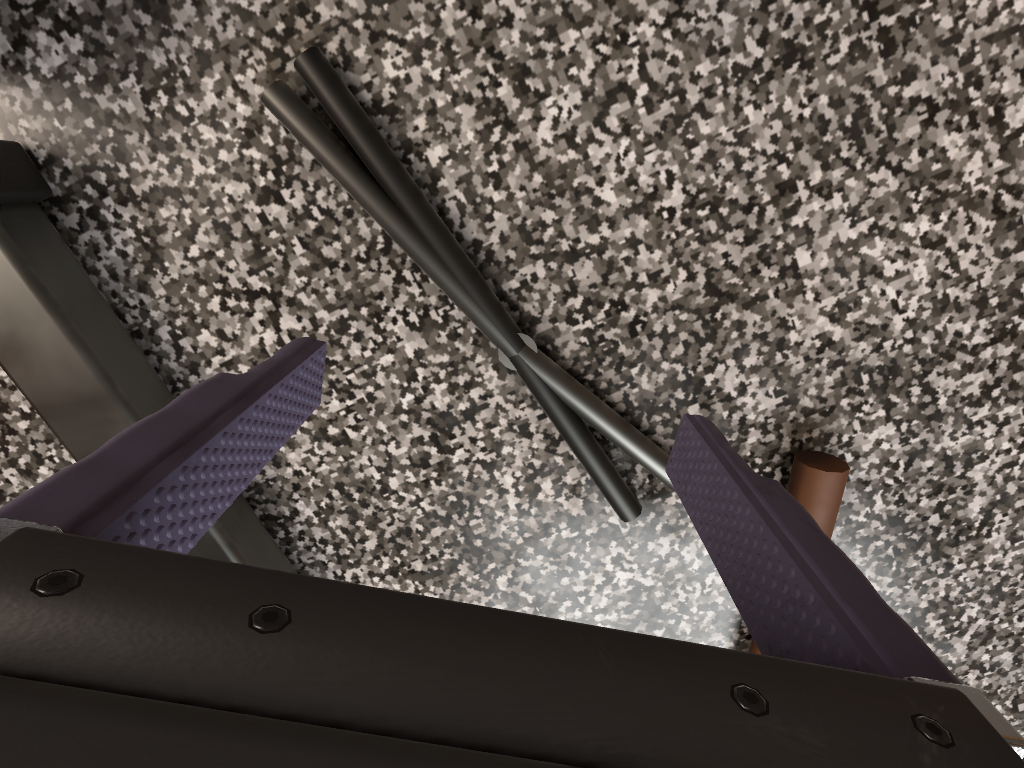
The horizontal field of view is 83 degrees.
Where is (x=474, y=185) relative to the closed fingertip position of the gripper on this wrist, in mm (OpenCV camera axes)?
(-17, -115, 101)

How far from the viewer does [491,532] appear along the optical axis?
380mm

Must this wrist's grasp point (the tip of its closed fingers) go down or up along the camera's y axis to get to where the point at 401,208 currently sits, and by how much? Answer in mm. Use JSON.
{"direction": "up", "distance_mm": 100}

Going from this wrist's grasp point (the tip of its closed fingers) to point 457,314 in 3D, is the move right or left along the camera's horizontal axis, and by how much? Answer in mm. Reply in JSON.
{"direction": "left", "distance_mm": 28}

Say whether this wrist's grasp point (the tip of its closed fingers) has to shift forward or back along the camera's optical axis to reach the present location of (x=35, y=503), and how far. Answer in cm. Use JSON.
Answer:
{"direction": "back", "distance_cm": 11.6}

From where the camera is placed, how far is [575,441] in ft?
1.113

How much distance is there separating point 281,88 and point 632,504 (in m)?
0.298

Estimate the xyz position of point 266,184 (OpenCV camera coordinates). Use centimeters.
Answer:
(-13.2, -10.7, 31.0)

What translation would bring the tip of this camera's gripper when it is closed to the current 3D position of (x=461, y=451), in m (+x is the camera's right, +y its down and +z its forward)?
(-0.028, 0.034, 0.153)

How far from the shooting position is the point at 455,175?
1.010 feet

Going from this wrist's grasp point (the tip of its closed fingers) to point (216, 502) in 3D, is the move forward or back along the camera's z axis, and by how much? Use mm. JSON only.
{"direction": "back", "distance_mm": 77}

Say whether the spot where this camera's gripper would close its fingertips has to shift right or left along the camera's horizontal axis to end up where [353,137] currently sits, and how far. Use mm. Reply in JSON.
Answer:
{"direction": "left", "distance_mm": 76}

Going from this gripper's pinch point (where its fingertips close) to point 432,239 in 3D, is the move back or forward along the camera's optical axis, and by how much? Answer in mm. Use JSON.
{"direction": "forward", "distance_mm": 93}

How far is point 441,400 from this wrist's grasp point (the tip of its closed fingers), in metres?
0.147

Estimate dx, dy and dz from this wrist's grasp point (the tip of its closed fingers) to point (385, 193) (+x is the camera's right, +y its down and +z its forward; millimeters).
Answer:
(-62, -108, 91)

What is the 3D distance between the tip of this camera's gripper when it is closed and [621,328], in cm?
14.9

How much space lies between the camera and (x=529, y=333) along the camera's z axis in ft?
1.102

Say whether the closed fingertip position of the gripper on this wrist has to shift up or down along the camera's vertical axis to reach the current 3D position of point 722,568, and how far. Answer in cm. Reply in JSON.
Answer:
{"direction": "down", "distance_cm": 4.2}
